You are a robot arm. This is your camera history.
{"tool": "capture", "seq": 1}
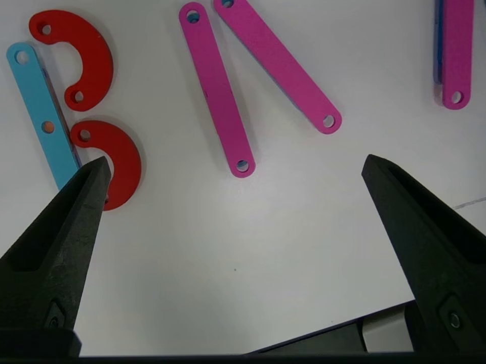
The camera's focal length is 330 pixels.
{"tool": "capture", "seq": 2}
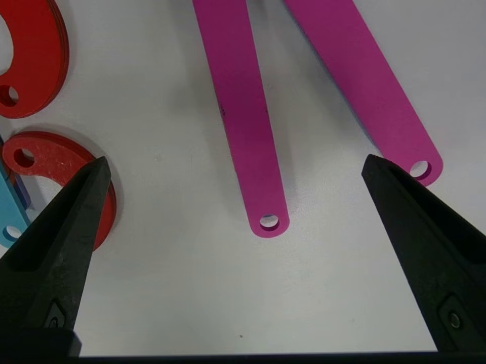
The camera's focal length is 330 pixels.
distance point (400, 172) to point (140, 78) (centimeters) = 11
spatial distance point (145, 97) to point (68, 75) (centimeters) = 4
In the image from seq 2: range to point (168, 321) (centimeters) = 20
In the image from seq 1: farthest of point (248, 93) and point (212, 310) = point (212, 310)
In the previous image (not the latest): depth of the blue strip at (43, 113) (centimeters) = 22
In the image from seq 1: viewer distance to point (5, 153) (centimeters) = 24
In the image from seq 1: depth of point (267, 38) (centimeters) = 23
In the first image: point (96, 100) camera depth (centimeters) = 23
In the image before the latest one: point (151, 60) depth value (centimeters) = 23
